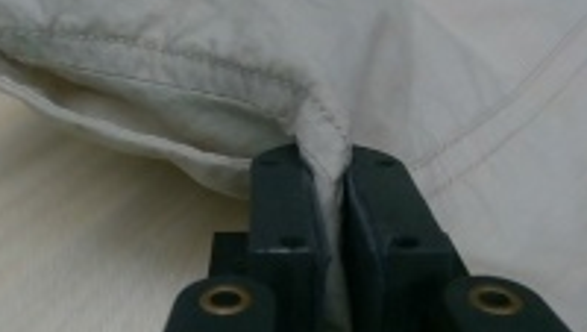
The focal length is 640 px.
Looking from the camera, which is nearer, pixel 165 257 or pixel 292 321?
pixel 292 321

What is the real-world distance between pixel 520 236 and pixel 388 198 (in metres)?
0.070

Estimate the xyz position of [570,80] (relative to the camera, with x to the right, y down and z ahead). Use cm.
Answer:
(7.4, -2.3, 17.2)

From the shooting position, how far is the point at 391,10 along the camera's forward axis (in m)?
0.175

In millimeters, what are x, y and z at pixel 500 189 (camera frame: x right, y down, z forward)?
(49, 6, 152)

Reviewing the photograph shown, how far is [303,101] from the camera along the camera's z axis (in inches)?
4.36

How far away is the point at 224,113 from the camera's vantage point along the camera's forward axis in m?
0.116

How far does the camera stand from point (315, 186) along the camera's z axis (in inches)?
3.82

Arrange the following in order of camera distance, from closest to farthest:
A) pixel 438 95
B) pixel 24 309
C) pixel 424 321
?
1. pixel 424 321
2. pixel 24 309
3. pixel 438 95

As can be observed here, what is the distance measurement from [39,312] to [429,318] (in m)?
0.086

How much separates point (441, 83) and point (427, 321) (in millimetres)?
102

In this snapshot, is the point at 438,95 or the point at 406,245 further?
the point at 438,95

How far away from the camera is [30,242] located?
0.133 metres

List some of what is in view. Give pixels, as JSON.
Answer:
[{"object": "beige garment", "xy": [209, 51]}]

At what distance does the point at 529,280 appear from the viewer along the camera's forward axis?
0.465 feet

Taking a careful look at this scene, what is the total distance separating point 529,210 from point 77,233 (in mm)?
103

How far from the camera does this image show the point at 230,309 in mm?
68

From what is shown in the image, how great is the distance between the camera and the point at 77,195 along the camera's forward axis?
0.459 feet
